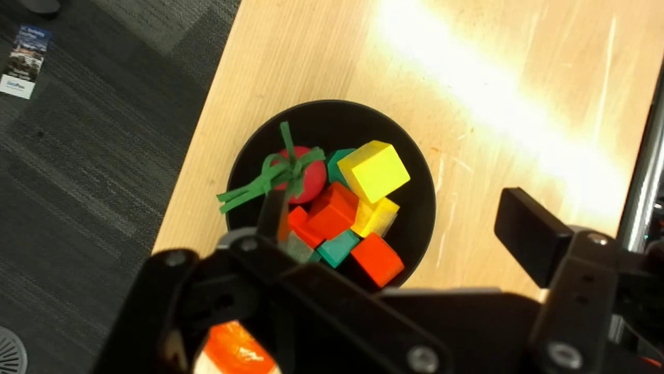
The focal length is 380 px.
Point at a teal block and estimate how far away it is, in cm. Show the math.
Position in the image: (335, 248)
Endpoints: (325, 259), (352, 231)
Span in pixels = √((352 − 325)² + (259 − 231)²) = 39 px
Real span ≈ 3.5 cm
Depth = focal length × real span ÷ span in pixels = 380 × 3.5 ÷ 39 = 34.1 cm
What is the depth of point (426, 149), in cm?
39.6
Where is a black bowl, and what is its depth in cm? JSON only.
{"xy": [335, 125], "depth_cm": 34.4}
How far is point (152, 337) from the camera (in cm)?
7.8
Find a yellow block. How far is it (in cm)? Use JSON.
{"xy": [376, 214], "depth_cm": 33.7}
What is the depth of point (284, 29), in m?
0.382
